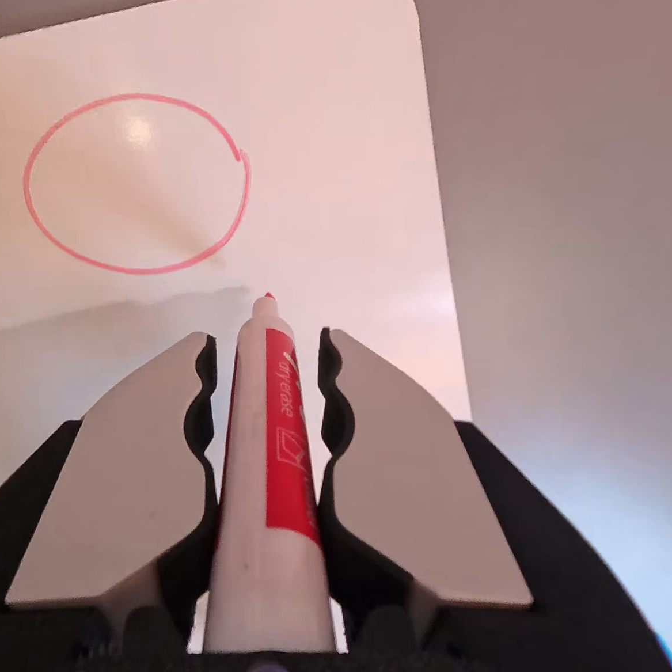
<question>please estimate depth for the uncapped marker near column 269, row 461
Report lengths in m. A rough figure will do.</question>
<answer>~0.08 m.</answer>
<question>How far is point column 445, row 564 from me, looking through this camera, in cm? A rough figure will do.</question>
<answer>~7 cm.</answer>
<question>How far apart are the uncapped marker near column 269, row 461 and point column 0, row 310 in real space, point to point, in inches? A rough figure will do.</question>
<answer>~5 in.</answer>
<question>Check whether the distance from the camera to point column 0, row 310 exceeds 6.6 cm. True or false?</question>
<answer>True.</answer>
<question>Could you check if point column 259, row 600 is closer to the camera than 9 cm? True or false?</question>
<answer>True.</answer>
